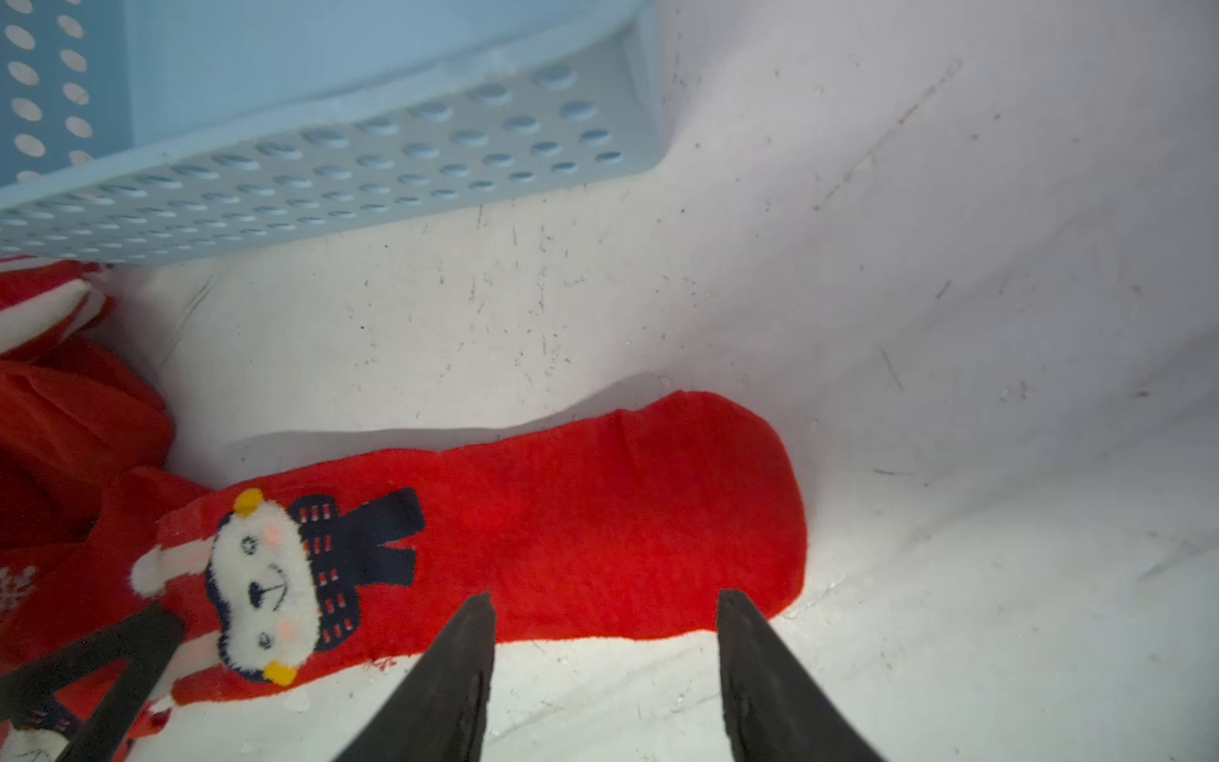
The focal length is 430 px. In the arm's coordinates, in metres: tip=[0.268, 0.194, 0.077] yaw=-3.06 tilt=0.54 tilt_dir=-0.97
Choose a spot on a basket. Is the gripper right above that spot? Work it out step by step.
Basket: pixel (184, 106)
Spot straight below the gripper: (648, 532)
Offset right in the picture ≈ -0.228 m
Offset up in the picture ≈ 0.168 m
Picture right, in the arm's axes = (cos(yaw), sin(yaw)) = (cos(-3.06), sin(-3.06)) = (-0.997, -0.082)
Picture up, in the arm's axes = (-sin(yaw), cos(yaw)) = (0.082, -0.997)
Move = offset right × picture right + offset up × picture up = -0.228 × (-0.997, -0.082) + 0.168 × (0.082, -0.997) = (0.241, -0.149) m
Goal = tip + move = (0.268, 0.194) + (0.241, -0.149) = (0.509, 0.045) m
Length of the move = √(0.241² + (-0.149)²) = 0.283 m
Lined up (within 0.02 m)? 0.283 ≥ 0.02, so no
